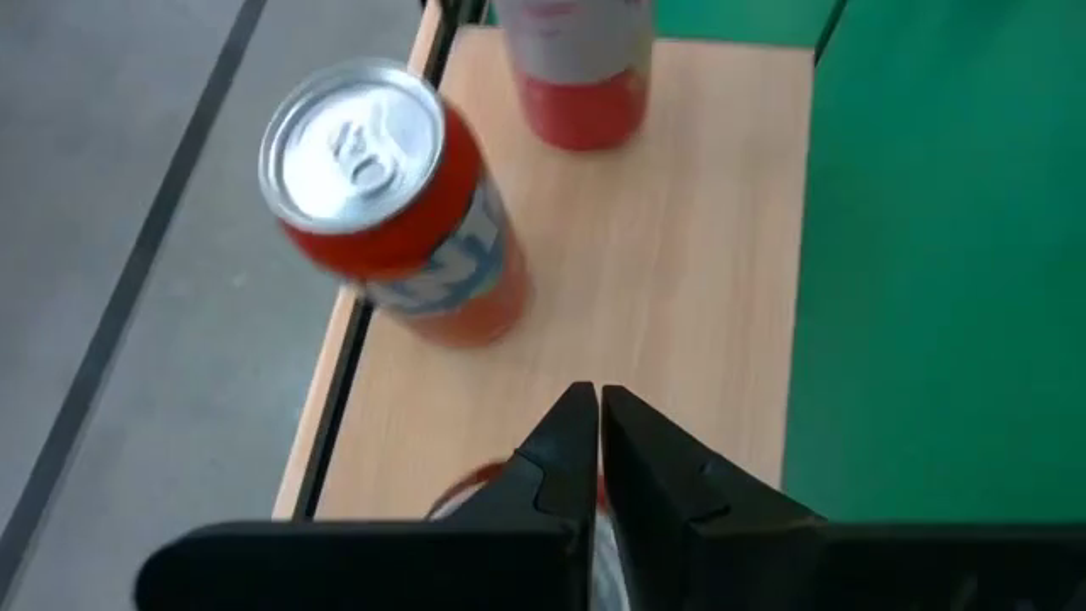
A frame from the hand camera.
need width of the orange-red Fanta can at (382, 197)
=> 5.6 cm
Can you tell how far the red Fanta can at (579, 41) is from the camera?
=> 20.3 cm
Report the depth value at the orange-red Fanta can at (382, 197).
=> 14.6 cm
